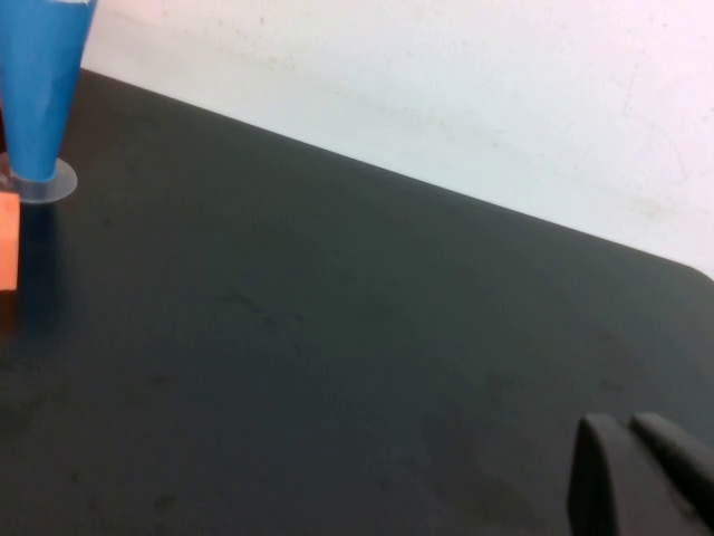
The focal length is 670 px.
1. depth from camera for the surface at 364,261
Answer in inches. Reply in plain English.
The range from the camera to the surface at 364,261 is 19.0 inches.
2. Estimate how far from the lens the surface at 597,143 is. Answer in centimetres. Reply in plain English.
Along the camera's viewing axis, the surface at 597,143 is 59.4 centimetres out.
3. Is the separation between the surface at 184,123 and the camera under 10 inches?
no
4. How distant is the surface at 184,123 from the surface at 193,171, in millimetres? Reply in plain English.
The actual distance between the surface at 193,171 and the surface at 184,123 is close to 65 millimetres.
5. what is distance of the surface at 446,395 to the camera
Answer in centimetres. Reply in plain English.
The distance from the camera to the surface at 446,395 is 41.3 centimetres.
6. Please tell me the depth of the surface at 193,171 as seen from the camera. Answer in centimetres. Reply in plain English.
From the lens, the surface at 193,171 is about 48.8 centimetres away.
